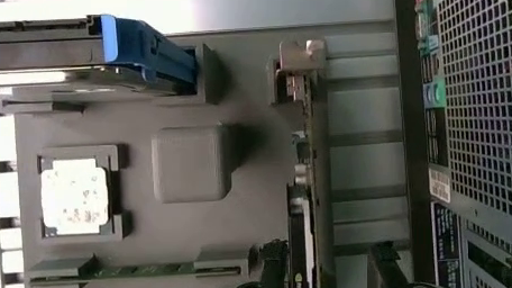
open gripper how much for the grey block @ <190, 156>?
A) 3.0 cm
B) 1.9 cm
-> A
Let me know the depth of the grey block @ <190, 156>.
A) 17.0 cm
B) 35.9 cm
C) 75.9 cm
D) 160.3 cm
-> A
